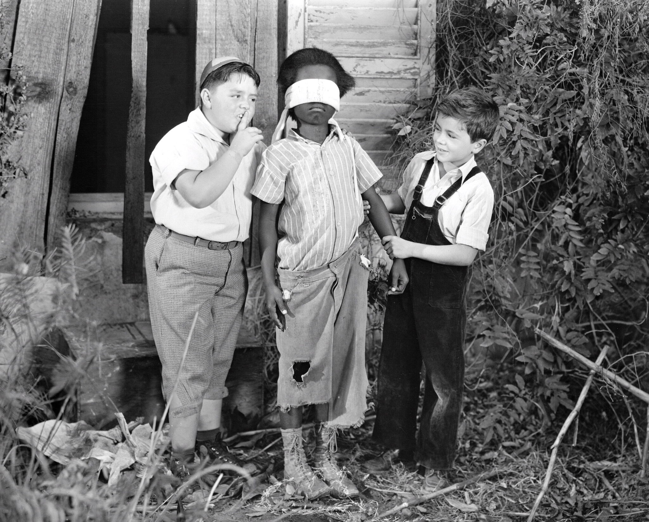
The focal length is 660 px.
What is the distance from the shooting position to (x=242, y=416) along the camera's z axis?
3607 millimetres

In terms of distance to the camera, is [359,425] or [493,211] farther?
[493,211]

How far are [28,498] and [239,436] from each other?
2037mm

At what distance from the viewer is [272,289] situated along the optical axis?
2.85m

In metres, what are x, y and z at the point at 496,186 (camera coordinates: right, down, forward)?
(0.96, -0.42, 3.71)

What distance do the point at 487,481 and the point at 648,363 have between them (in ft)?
3.88

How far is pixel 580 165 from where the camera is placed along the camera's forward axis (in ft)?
12.7

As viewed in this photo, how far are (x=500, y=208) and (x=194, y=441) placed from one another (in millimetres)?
2062

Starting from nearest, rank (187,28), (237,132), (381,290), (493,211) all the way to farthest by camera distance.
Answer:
(237,132), (381,290), (493,211), (187,28)

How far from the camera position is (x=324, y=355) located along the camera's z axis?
2.97 m

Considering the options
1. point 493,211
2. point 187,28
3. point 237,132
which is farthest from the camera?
point 187,28

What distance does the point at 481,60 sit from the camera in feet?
12.3

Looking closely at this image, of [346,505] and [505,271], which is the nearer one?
[346,505]

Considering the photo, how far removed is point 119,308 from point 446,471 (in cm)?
205

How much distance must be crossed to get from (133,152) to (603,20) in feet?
8.58

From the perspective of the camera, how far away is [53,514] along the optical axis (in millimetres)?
1401

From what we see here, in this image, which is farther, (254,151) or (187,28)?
(187,28)

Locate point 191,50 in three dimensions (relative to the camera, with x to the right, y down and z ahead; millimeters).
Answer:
(-893, -1414, 4457)

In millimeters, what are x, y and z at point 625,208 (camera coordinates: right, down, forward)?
(1686, -292, 3730)

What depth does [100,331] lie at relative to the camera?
3688 mm

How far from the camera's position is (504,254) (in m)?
3.97

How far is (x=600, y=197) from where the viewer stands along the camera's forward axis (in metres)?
3.75

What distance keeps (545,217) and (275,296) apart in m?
1.82
